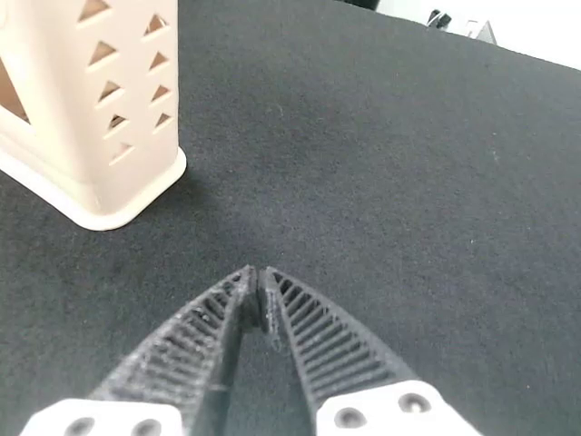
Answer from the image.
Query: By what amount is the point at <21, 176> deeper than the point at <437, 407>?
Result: 13.2 centimeters
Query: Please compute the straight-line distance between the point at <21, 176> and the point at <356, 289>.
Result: 17.9 centimeters
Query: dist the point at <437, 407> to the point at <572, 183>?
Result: 26.8 centimeters
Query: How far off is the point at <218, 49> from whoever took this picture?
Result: 30.4 centimeters
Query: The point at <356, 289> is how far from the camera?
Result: 20.8 centimeters
